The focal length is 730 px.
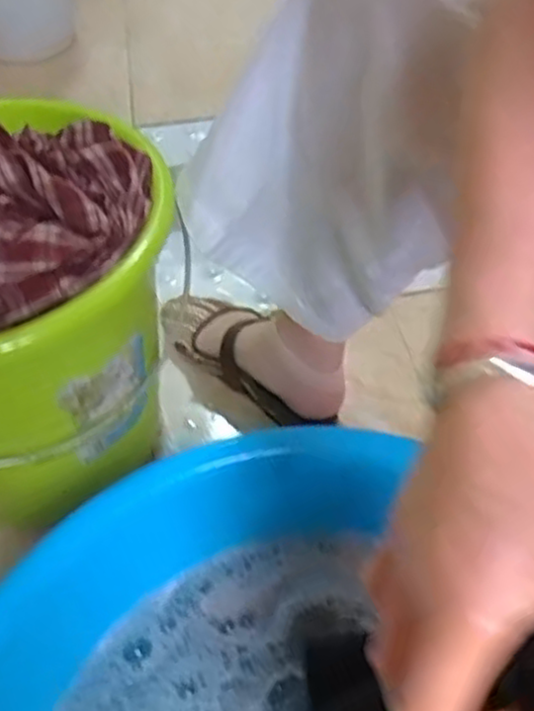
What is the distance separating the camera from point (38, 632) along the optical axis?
541 mm

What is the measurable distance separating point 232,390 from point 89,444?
211 millimetres

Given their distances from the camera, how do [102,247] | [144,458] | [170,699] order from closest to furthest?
[102,247] → [170,699] → [144,458]

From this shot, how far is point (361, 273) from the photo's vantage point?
1.811 ft

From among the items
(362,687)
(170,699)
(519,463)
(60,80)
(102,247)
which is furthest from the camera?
(60,80)

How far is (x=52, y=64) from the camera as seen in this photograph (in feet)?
4.267

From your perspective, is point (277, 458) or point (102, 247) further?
point (277, 458)

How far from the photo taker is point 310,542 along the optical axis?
62.5cm

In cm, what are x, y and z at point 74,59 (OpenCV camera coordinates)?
(-36.9, -56.6, 133.1)

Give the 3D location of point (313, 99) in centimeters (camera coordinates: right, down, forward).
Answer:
(3.3, -18.1, 49.9)

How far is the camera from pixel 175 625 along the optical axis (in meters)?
0.598

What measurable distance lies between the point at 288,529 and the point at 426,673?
0.345 meters

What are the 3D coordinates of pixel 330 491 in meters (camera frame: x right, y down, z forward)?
(0.050, 0.106, 0.601)

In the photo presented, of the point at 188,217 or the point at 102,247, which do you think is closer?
the point at 102,247

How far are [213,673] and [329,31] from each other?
47.0 cm

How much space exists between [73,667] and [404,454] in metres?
0.292

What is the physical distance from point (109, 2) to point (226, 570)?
1.192m

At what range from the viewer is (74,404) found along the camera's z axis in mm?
580

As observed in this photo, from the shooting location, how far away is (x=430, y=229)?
50.8cm

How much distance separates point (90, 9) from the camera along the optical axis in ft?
4.354

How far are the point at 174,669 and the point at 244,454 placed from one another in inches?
6.53

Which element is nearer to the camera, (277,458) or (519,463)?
(519,463)

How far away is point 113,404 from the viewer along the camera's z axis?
61.5 centimetres
